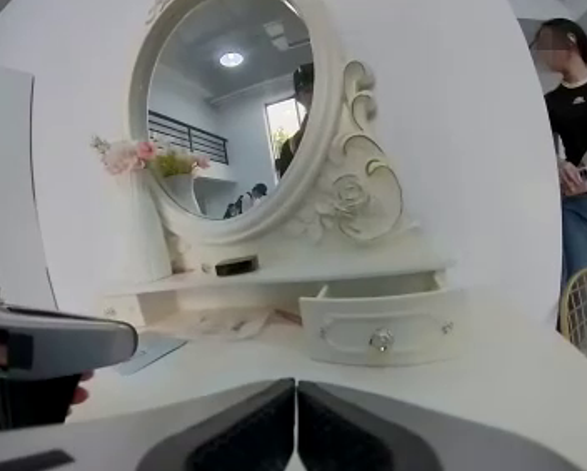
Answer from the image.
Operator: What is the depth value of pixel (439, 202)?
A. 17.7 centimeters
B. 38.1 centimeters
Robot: B
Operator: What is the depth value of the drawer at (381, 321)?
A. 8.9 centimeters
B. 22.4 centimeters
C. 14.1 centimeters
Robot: B
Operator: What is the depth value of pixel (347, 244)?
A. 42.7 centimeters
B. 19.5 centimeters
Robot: A
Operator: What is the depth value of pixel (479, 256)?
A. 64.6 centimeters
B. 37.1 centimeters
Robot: B
